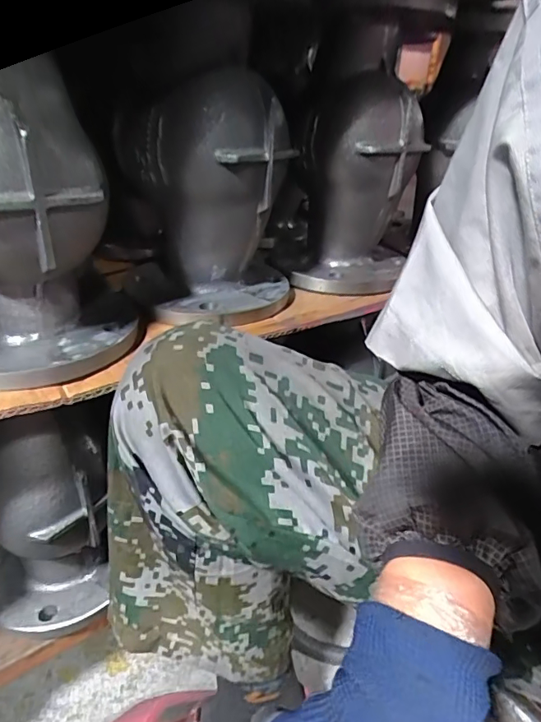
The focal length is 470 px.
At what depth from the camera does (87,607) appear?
1.557 ft

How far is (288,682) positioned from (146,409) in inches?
13.13

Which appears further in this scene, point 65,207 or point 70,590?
point 70,590

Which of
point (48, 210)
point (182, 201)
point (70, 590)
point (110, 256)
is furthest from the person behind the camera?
point (110, 256)

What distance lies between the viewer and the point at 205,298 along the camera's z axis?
0.455 metres

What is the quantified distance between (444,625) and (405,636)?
18mm

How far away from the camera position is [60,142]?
0.985 ft

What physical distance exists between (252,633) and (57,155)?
1.286 ft

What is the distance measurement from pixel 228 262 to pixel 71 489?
252 mm

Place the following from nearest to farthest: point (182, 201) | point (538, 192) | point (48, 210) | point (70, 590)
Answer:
point (538, 192), point (48, 210), point (182, 201), point (70, 590)

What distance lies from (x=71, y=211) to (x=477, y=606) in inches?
12.67

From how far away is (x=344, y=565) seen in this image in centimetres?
31.0

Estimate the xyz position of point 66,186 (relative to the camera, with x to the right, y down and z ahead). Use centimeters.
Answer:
(-13.2, -11.3, 30.6)

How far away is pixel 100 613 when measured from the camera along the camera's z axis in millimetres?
479

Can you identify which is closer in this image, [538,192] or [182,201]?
[538,192]

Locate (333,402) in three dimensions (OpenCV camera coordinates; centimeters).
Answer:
(4.1, 2.7, 31.2)

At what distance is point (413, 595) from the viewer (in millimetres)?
219

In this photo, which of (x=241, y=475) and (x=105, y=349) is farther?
(x=105, y=349)

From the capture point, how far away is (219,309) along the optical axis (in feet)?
1.426

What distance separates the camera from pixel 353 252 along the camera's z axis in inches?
21.38

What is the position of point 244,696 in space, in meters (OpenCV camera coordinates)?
(-0.024, 0.308, 0.435)

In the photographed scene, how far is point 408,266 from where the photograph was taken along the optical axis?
0.890ft

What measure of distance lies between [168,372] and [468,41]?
49.9cm
